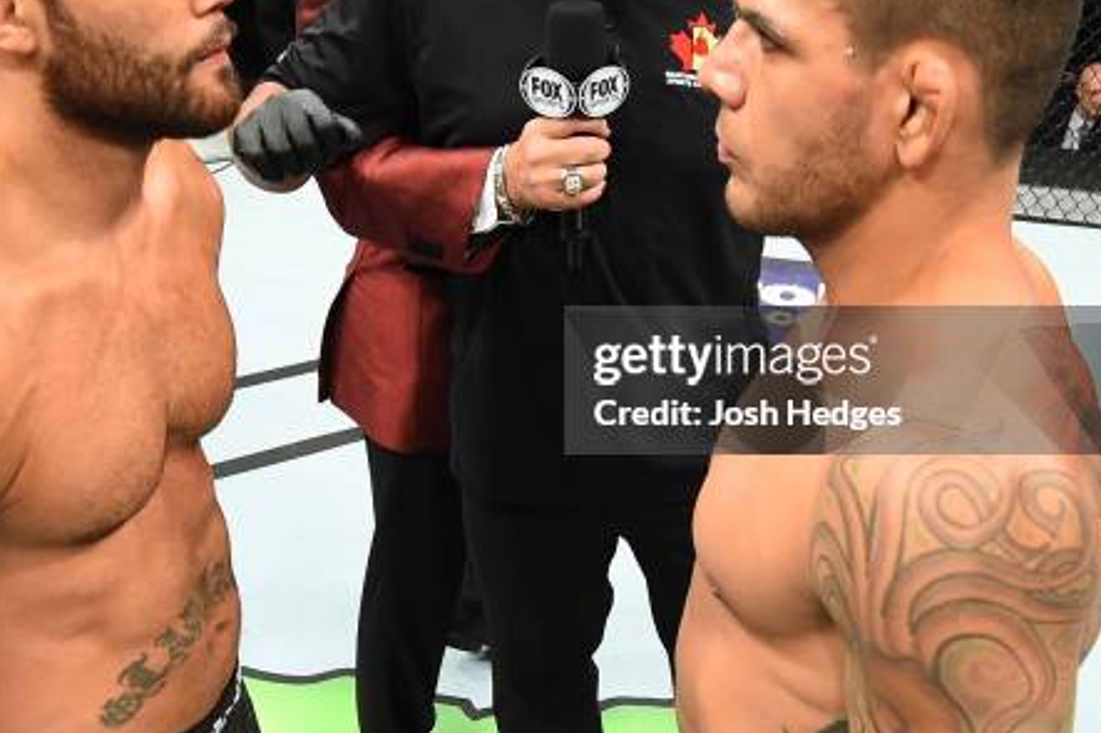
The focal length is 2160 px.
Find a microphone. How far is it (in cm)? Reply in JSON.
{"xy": [575, 88], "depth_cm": 207.8}
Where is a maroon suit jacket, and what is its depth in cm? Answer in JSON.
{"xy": [396, 244], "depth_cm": 222.6}
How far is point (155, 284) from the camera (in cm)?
199.2
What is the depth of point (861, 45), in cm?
181.8
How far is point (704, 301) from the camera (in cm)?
220.0
